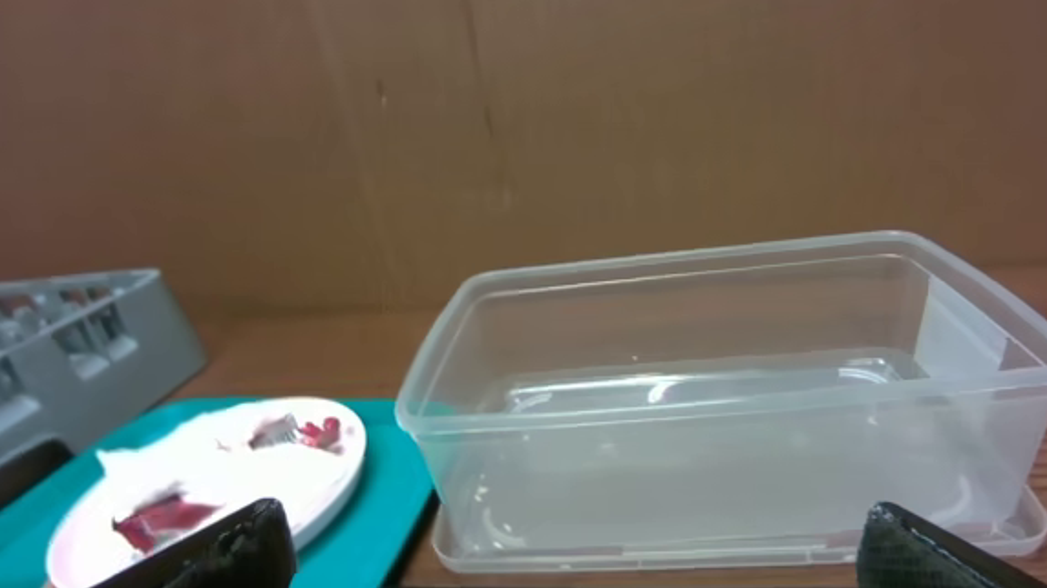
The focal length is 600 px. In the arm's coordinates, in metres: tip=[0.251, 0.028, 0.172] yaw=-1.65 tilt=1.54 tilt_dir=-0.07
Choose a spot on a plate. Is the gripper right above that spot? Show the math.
Plate: at (92, 554)
Spot straight below the gripper: below the image
Offset right in the image ~ -0.319 m
Offset up in the image ~ 0.183 m
Image right, in the arm's axes = (cos(yaw), sin(yaw)) = (cos(-1.65), sin(-1.65)) = (-0.079, -0.997)
Image up, in the arm's axes = (-sin(yaw), cos(yaw)) = (0.997, -0.079)
Move = offset right * image right + offset up * image up = -0.319 * (-0.079, -0.997) + 0.183 * (0.997, -0.079) = (0.208, 0.304) m
Target = tip + move = (0.251, 0.028) + (0.208, 0.304) = (0.459, 0.332) m
Distance to move = sqrt(0.208**2 + 0.304**2) = 0.368 m
Lined up (within 0.02 m)? 0.368 >= 0.02, so no
